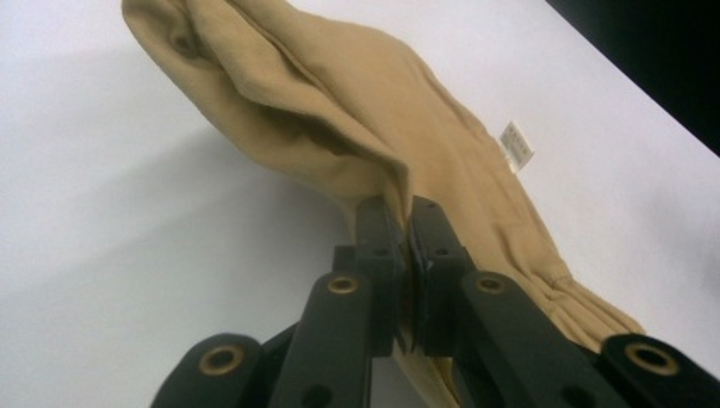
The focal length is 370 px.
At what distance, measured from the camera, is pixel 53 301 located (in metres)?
0.121

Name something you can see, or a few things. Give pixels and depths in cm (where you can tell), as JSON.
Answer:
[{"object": "tan garment", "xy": [357, 128]}, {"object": "small white label", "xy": [515, 145], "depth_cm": 26.0}]

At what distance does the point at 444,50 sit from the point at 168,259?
258 mm

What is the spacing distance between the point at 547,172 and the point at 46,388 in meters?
0.290

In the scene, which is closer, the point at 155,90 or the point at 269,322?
the point at 269,322

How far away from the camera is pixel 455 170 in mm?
189

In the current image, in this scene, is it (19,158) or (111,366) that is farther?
(19,158)

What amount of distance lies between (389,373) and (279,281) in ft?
0.191

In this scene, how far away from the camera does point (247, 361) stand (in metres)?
0.057

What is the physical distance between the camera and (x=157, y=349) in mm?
126

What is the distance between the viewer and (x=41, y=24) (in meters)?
0.171

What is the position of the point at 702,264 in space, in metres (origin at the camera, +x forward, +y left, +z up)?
(0.286, -0.267, -0.047)

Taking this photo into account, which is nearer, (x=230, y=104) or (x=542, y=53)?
(x=230, y=104)

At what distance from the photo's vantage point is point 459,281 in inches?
2.87

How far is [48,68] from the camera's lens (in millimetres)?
162

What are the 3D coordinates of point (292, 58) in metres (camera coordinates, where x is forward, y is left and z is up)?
(0.091, 0.017, 0.036)

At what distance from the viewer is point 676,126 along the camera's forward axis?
40.6 centimetres

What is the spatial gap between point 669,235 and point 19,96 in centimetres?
41.5
